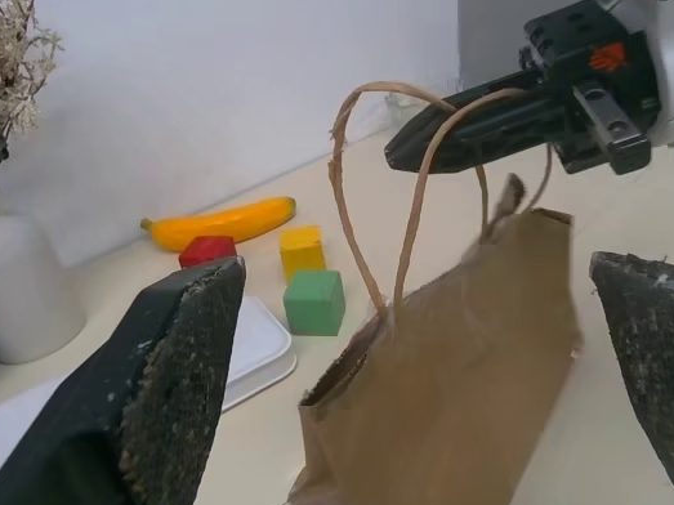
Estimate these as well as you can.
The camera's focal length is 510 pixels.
Q1. The green block at (315, 295) wider than 4.2 centimeters? Write 1 for yes and 0 for no.
A1. 1

Q2. the move from the yellow block at (299, 244) to the green block at (315, 295) in camera left/right, up/down, forward/back?
A2. 2.4 centimeters right, then 4.0 centimeters down, then 7.4 centimeters back

